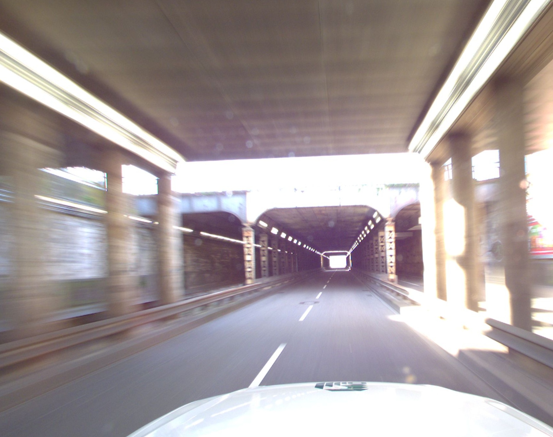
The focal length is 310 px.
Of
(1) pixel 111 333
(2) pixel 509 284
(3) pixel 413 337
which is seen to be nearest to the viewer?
(2) pixel 509 284

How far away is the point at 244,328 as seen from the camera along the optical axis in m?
8.26

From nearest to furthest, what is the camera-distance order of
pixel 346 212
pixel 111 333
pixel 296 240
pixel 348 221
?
1. pixel 111 333
2. pixel 346 212
3. pixel 348 221
4. pixel 296 240

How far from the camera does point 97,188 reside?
7.82 metres

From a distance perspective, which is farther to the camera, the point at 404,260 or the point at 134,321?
the point at 404,260

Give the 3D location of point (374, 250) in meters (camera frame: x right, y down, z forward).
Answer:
(7.49, 2.37, 23.05)

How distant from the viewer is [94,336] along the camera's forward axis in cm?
610

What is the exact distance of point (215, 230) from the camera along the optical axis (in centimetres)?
2704

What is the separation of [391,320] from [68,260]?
13.3 meters

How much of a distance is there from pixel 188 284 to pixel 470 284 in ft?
68.5

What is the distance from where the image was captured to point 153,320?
25.6 ft

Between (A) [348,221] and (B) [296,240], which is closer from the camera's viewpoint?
(A) [348,221]

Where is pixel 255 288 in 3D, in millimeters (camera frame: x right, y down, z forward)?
(-995, 3604, 16446)

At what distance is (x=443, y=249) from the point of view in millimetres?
7960

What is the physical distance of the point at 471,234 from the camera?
6057mm

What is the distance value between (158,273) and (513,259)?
8725 millimetres

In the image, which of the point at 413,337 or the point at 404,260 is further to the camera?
the point at 404,260

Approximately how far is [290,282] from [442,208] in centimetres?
1896

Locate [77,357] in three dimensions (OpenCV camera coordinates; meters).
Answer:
(-3.31, 2.36, 5.81)

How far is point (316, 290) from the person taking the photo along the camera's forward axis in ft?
62.7

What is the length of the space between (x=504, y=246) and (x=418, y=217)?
18.3m

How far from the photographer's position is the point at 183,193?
1860cm

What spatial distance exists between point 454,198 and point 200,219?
55.6 ft
